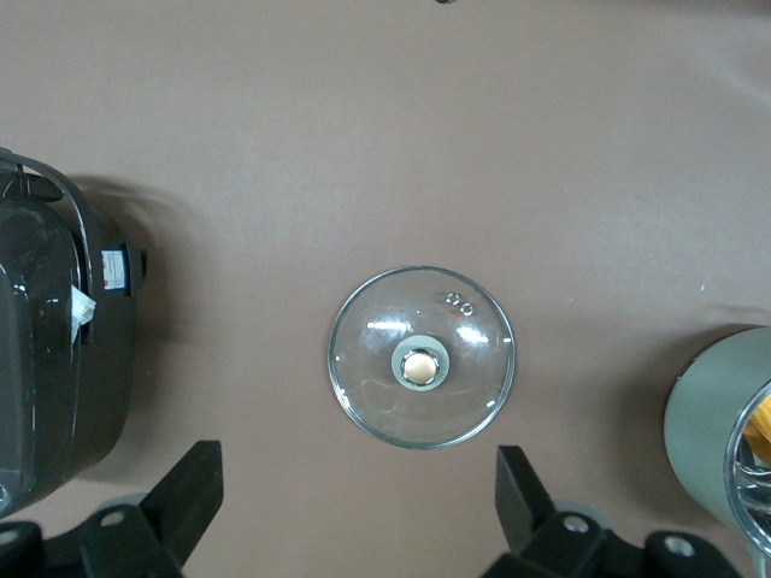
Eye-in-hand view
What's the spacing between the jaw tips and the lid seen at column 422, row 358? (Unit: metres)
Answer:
Estimated at 0.392 m.
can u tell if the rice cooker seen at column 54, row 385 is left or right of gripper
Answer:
It's left for the rice cooker seen at column 54, row 385.
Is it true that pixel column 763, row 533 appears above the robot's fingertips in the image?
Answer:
No.
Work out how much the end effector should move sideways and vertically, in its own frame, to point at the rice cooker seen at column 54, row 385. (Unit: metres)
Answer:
It's 0.328 m to the left and 0.057 m down in the gripper's frame.
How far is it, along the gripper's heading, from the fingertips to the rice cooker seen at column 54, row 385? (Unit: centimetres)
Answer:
29.8 cm or so.
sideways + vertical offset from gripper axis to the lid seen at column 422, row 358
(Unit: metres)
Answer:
The in-plane displacement from the gripper axis to the lid seen at column 422, row 358 amounts to 0.049 m to the right and 0.047 m down.
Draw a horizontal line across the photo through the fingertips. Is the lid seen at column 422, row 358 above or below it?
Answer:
The lid seen at column 422, row 358 appears above the fingertips in the photo.
